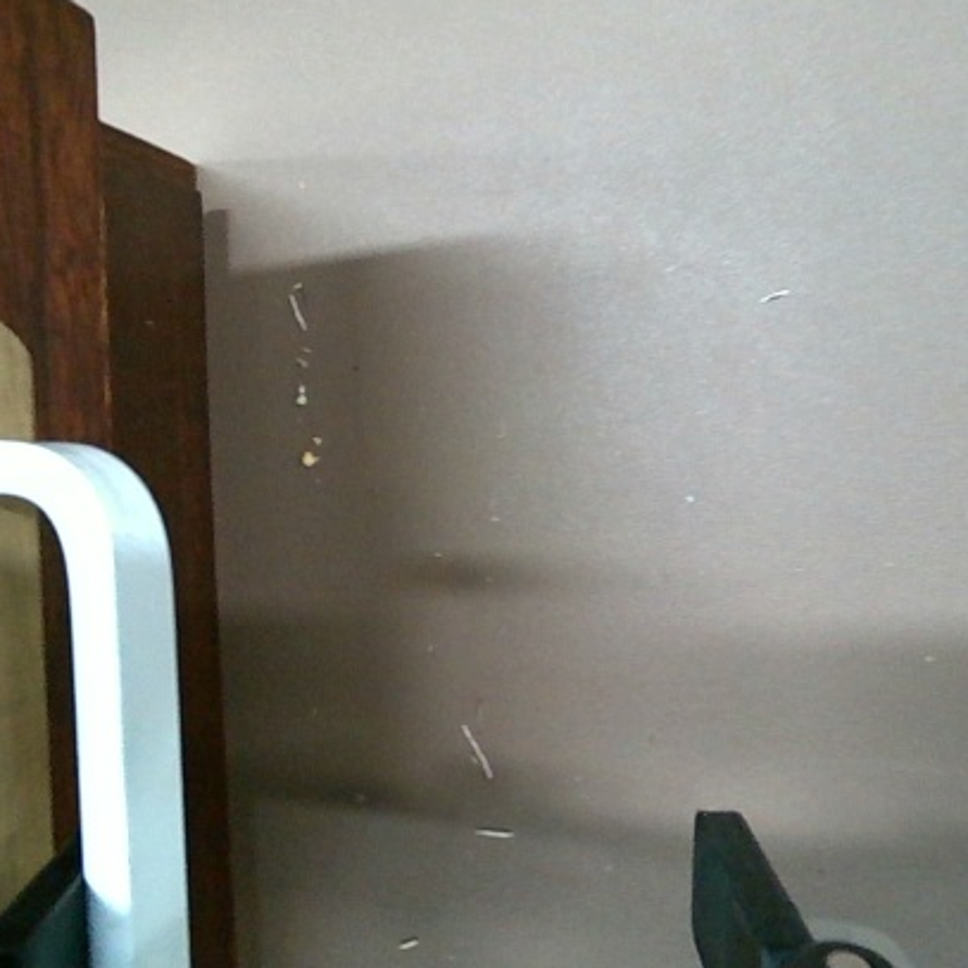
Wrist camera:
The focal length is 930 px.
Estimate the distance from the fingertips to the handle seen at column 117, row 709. 6 centimetres.
